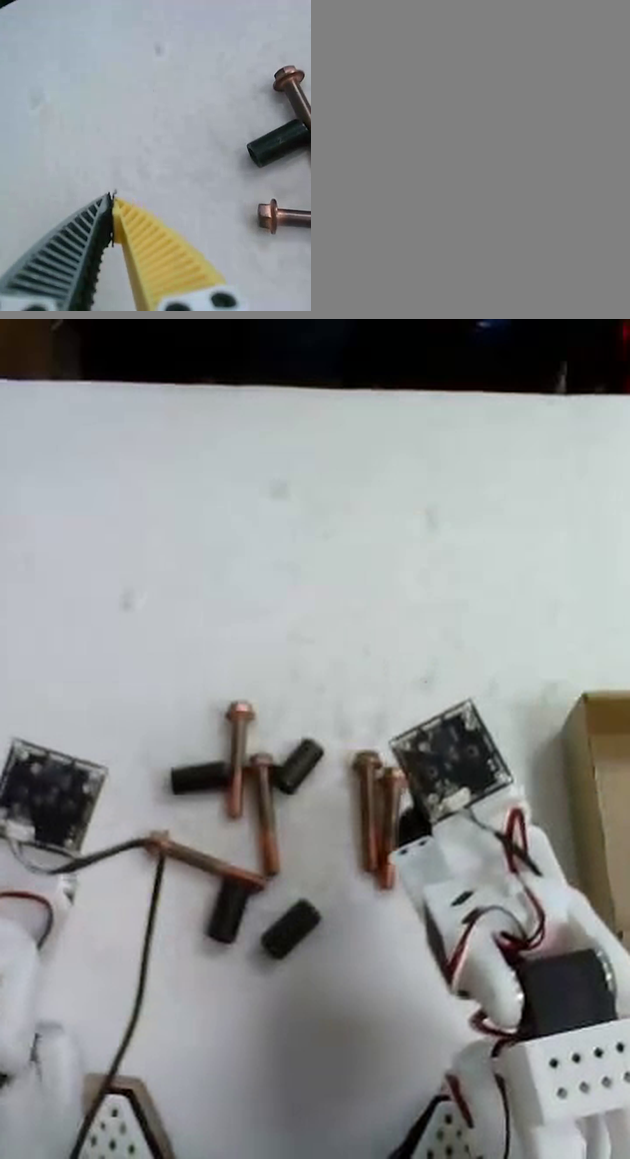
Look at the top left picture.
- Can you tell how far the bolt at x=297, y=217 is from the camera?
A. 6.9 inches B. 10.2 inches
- A
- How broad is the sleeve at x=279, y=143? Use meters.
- 0.018 meters
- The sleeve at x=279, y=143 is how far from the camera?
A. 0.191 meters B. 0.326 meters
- A
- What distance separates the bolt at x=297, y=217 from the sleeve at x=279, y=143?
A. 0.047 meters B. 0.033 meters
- A
